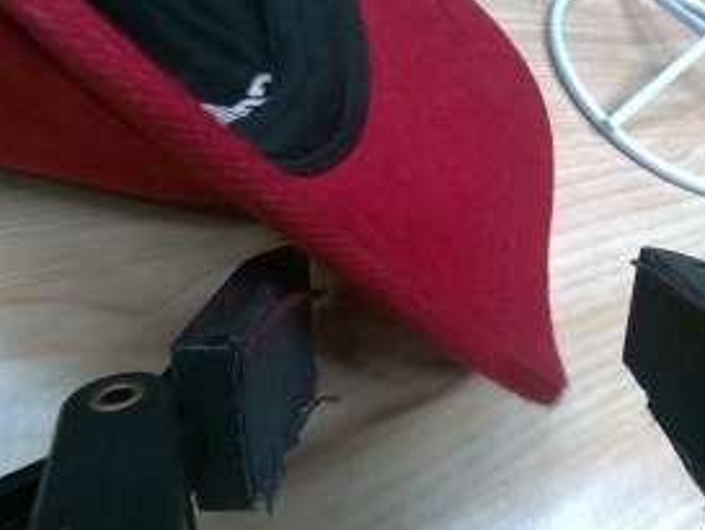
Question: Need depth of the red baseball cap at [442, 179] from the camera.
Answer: Estimated at 16.9 cm.

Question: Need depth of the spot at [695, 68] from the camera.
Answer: Estimated at 25.2 cm.

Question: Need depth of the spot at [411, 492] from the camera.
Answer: Estimated at 14.0 cm.

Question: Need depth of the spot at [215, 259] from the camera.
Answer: Estimated at 16.0 cm.

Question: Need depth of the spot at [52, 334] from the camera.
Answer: Estimated at 14.2 cm.

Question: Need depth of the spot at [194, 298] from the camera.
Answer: Estimated at 15.3 cm.

